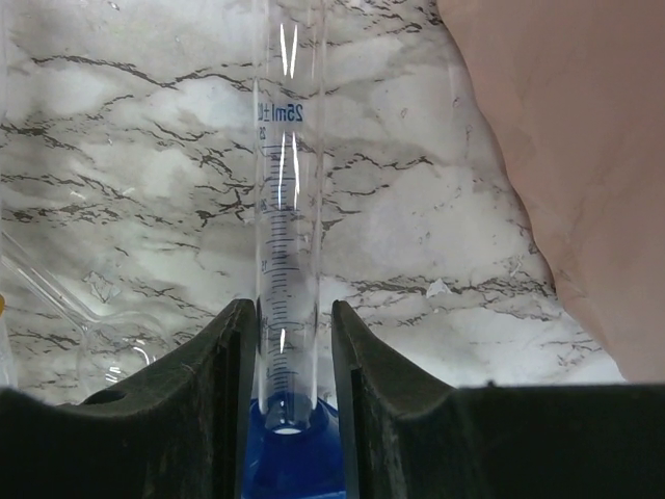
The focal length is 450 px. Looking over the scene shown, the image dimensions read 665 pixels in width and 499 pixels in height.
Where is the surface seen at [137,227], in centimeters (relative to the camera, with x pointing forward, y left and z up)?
(14.2, 6.3, 0.7)

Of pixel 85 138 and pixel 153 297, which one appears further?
pixel 153 297

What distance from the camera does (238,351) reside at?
0.109 m

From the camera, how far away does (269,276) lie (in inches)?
5.90

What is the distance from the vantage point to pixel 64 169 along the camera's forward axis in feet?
0.426

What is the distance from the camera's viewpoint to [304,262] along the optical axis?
15.3cm

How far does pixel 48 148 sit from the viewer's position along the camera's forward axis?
0.126 metres

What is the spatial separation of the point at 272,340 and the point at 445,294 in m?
0.073

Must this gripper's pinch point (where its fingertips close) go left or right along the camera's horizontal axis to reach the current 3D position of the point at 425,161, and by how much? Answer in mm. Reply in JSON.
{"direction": "right", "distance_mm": 45}

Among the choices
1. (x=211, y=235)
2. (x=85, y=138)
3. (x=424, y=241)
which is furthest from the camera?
(x=424, y=241)

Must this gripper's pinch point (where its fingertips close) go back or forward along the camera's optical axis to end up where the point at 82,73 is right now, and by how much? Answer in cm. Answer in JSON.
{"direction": "back", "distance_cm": 2.7}

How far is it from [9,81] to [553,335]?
0.731ft

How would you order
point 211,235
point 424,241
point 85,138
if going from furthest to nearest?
point 424,241 > point 211,235 > point 85,138

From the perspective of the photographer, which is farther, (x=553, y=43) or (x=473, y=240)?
(x=473, y=240)

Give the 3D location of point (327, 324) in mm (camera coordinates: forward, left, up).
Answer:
(174, 2, -29)

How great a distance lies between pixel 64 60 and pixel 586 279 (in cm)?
19.8

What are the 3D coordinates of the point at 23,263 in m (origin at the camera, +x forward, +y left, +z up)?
(0.137, 0.098, -0.004)

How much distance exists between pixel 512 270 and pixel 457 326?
0.032m

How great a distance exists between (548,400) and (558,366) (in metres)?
0.206

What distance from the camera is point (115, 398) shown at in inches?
2.71

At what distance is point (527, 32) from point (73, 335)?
0.178 m

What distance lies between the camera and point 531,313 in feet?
0.647

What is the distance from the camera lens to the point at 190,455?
0.224ft

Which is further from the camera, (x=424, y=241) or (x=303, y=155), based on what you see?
(x=424, y=241)

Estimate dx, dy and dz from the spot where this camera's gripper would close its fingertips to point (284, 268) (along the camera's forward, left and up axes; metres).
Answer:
(0.002, 0.003, 0.013)

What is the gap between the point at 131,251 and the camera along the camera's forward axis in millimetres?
144

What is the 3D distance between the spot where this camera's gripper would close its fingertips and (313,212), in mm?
33
